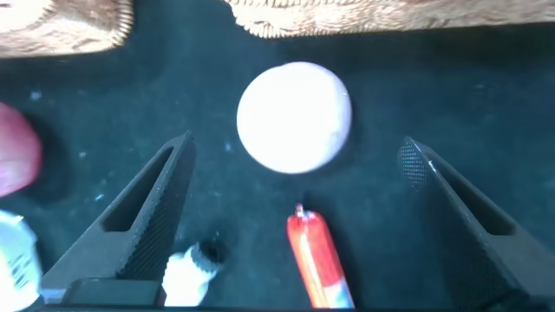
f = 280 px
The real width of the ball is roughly 66 millimeters.
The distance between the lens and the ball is 147 millimeters.
